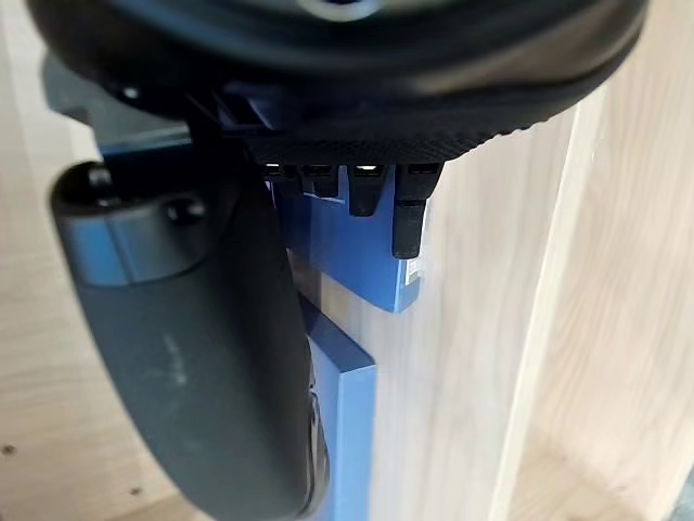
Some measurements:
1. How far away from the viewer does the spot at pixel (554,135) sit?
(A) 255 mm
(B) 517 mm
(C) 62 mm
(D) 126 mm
(D) 126 mm
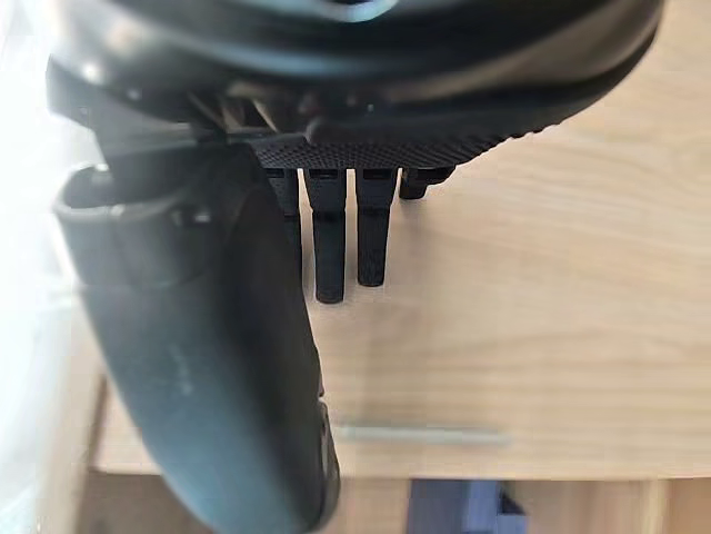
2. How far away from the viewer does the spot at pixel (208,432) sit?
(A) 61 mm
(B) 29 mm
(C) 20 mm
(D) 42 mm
(A) 61 mm
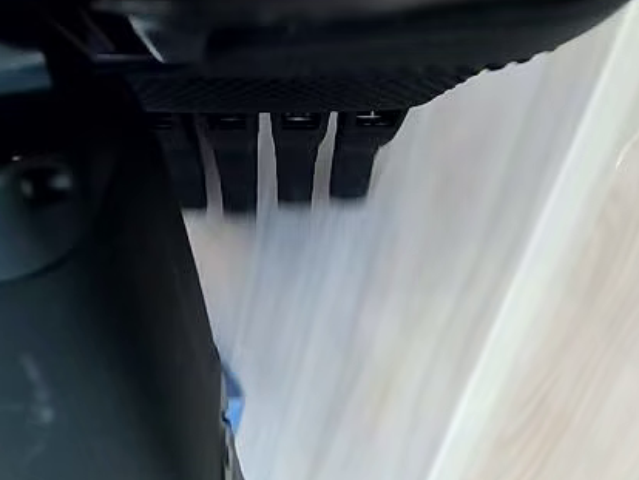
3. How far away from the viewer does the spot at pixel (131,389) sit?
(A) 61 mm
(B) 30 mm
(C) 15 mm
(A) 61 mm
